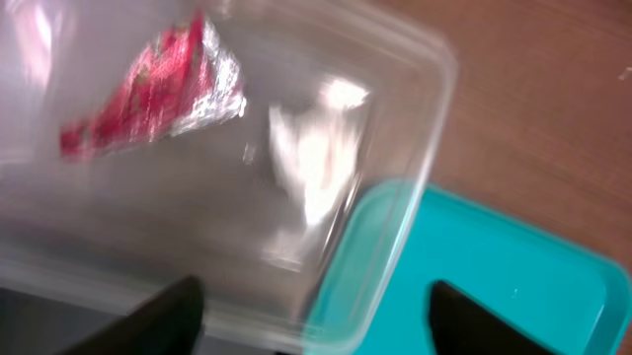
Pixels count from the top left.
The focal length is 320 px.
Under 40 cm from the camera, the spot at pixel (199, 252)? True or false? true
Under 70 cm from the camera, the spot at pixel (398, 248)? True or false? true
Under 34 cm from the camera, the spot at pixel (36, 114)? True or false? true
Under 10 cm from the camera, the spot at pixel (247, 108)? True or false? false
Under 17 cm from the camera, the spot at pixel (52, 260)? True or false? false
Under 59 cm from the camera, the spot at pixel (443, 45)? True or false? true
